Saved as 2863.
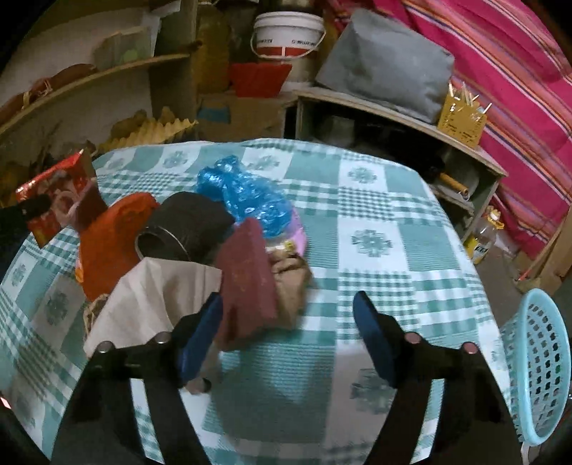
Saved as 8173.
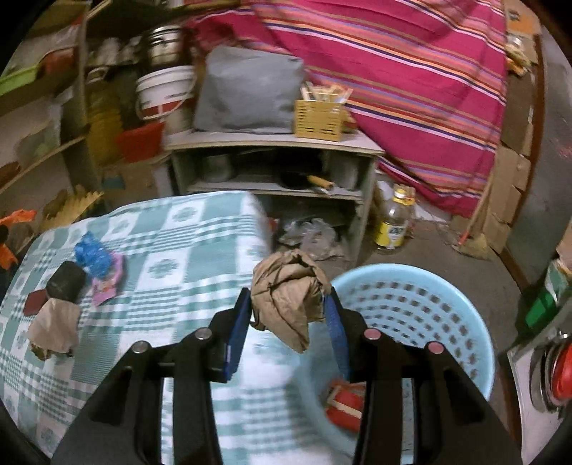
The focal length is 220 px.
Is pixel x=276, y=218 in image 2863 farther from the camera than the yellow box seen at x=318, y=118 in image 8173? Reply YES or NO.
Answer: NO
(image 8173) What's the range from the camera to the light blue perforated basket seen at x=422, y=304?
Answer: ~0.273 metres
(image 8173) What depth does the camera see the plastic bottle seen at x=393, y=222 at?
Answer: ~0.966 metres
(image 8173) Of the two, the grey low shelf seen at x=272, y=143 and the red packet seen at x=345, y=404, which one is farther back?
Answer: The grey low shelf
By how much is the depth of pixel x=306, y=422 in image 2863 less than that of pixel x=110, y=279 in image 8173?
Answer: 0.154 metres
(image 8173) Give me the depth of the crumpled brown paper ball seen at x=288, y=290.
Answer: ~0.107 metres
